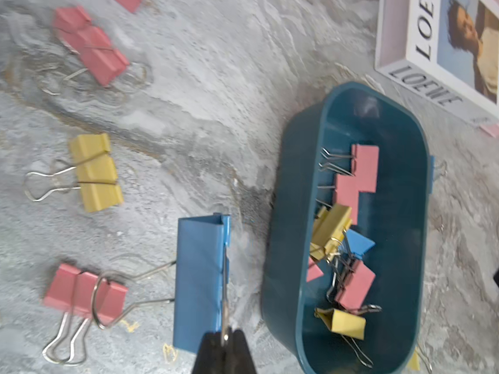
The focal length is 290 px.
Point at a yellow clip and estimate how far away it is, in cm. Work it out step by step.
Location: (341, 322)
Edge pixels: (314, 315), (364, 329)
Size in the image = √((364 − 314)² + (329 − 315)²) = 52 px
True size ≈ 5.4 cm
Depth = focal length × true size / size in the image = 290 × 5.4 / 52 = 30.1 cm
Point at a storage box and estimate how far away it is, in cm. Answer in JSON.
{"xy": [443, 25], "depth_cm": 38.1}
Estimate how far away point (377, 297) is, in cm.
31.8
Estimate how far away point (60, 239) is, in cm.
20.6
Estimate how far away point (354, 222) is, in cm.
31.6
